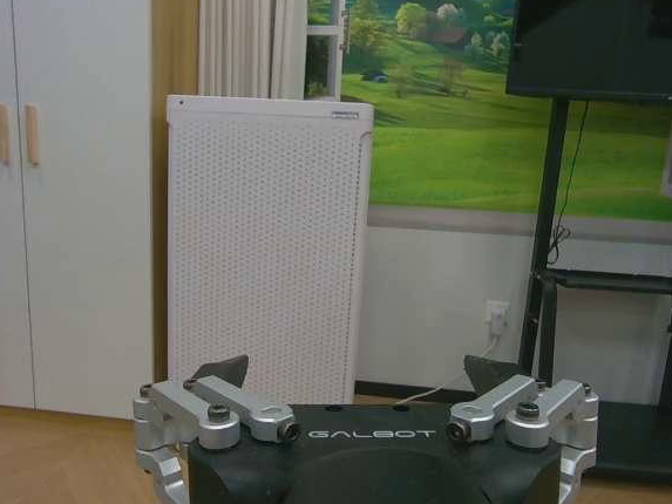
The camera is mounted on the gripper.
The camera's distance to the white cupboard doors @ x=63, y=195 comes out to 1.36 m.
The camera is separated from the surface at x=317, y=379 by 1.34 m.
Checking the surface at x=290, y=27 against the surface at x=287, y=373, the one with less depth is the surface at x=287, y=373.
